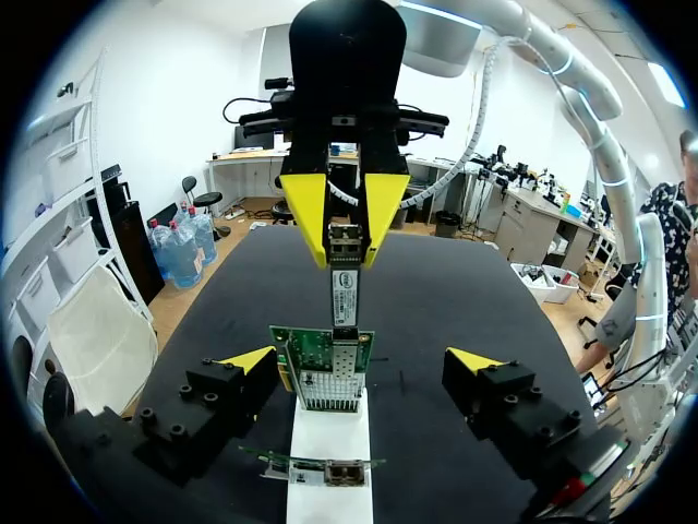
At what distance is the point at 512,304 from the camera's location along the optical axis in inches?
15.33

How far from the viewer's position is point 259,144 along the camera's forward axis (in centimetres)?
247.3

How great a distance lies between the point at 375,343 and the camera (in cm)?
30.5

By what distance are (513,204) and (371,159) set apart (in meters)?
2.007

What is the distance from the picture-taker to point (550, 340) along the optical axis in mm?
305

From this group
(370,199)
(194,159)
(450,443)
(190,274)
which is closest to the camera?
(370,199)

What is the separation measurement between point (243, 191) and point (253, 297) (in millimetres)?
3164

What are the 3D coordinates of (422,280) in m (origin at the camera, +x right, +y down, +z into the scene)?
(0.123, 0.025, 0.436)

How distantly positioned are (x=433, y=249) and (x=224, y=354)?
0.492 m

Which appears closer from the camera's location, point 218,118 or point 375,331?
point 375,331

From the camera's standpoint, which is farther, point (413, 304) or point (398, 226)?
point (398, 226)

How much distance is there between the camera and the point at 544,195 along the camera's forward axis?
2025 millimetres

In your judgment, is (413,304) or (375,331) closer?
(375,331)

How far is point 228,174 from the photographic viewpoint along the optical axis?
247.4cm

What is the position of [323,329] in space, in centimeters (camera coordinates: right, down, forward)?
(-5.2, 9.0, 32.0)

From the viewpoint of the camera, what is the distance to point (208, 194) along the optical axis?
73.70 inches

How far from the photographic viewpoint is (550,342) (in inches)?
11.86

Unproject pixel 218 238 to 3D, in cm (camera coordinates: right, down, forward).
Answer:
(-141.9, -28.6, 198.9)

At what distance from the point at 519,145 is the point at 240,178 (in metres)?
3.830

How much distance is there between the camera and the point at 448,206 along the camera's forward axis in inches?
103.52

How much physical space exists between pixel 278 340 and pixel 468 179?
8.583ft

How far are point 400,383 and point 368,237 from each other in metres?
0.217

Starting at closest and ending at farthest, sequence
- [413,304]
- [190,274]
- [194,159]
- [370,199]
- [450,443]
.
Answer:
[370,199] → [450,443] → [413,304] → [190,274] → [194,159]
